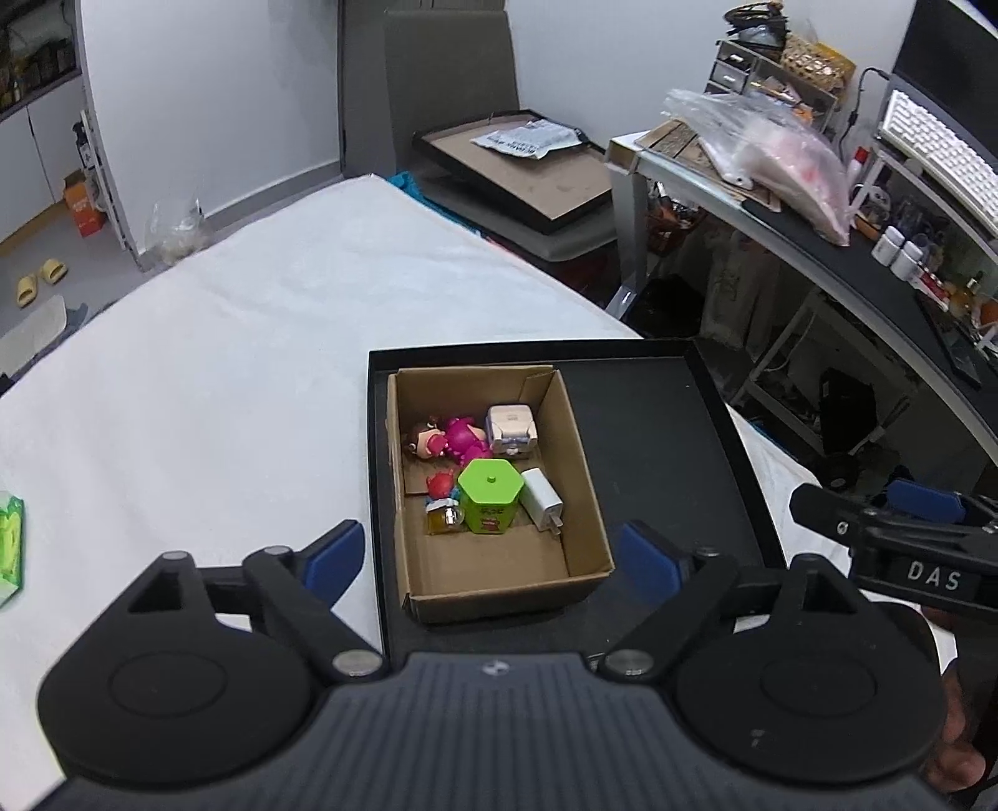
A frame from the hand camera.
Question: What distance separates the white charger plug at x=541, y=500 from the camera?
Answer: That's 39.9 centimeters.

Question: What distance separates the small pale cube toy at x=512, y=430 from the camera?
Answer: That's 42.9 centimeters.

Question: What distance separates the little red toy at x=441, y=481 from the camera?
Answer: That's 41.4 centimeters.

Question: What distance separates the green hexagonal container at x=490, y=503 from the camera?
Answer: That's 37.9 centimeters.

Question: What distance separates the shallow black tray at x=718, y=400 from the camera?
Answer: That's 52.0 centimeters.

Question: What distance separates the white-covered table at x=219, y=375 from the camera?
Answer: That's 49.0 centimeters.

